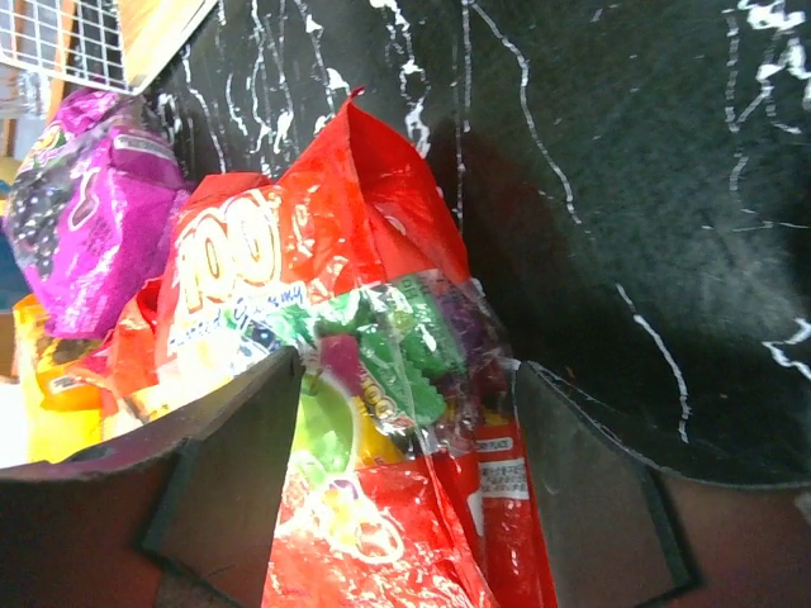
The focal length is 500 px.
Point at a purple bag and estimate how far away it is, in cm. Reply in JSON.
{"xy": [99, 184], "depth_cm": 28.0}
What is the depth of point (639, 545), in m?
0.07
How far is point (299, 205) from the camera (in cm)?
14.2
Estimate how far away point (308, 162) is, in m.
0.15
